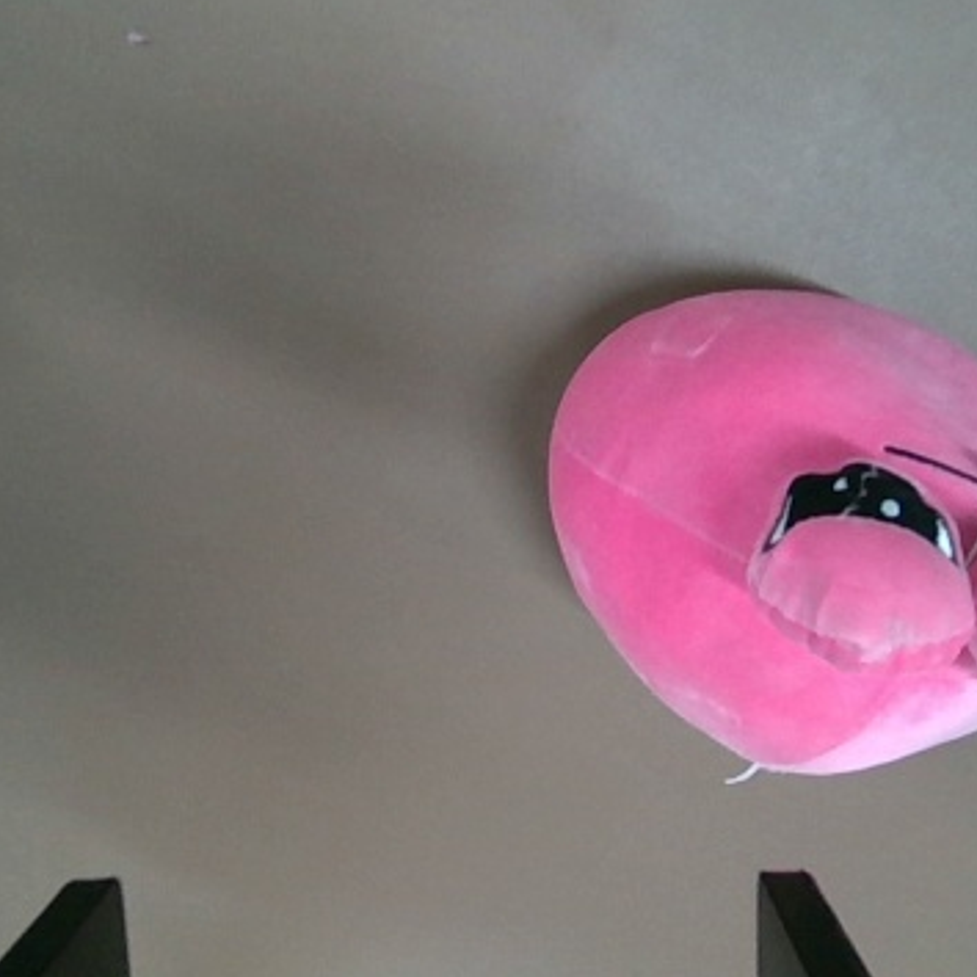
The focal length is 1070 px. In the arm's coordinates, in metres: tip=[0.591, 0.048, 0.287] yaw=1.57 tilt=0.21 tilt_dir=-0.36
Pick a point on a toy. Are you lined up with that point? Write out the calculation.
Toy: pixel (818, 517)
Going straight down, the gripper lands at: (534, 426)
Gap right in the picture ≈ 0.079 m
Gap up in the picture ≈ 0.022 m, after correcting for the viewing angle (in raw pixels, the point is below the landing spot)
Picture right, in the arm's axes = (cos(yaw), sin(yaw)) = (cos(1.57), sin(1.57)) = (0.001, 1.000)
Picture up, in the arm's axes = (-sin(yaw), cos(yaw)) = (-1.000, 0.001)
Move = gap right * picture right + gap up * picture up = 0.079 * (0.001, 1.000) + 0.022 * (-1.000, 0.001) = (-0.022, 0.079) m
Target = tip + move = (0.591, 0.048) + (-0.022, 0.079) = (0.569, 0.127) m
Length of the move = sqrt((-0.022)^2 + 0.079^2) = 0.082 m
Lined up (within 0.02 m)? 0.082 >= 0.02, so no
